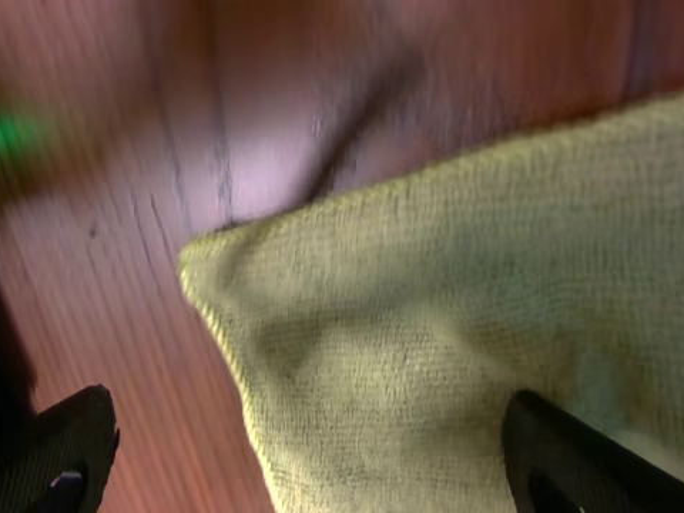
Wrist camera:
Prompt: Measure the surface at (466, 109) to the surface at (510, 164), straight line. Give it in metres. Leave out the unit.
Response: 0.013

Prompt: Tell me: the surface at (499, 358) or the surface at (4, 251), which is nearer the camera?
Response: surface at (499, 358)

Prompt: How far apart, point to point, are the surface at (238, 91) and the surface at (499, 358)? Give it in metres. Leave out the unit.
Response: 0.079

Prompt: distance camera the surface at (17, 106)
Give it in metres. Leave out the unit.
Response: 0.123

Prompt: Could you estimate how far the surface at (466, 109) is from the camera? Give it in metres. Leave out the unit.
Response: 0.085

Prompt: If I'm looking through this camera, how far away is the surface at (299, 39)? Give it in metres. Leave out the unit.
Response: 0.091

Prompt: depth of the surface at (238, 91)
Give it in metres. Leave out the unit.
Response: 0.099

